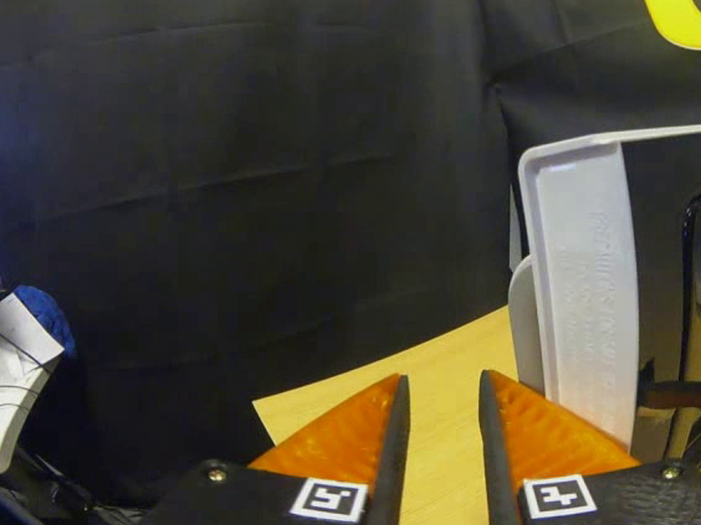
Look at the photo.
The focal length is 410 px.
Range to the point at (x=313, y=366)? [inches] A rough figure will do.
~35 in
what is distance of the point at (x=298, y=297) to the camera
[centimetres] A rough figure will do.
~86 cm
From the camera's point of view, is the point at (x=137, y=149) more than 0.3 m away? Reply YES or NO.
YES
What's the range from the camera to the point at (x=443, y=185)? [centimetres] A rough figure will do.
~94 cm
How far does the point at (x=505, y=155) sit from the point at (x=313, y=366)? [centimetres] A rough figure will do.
~78 cm
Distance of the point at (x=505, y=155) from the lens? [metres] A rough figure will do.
~0.98 m
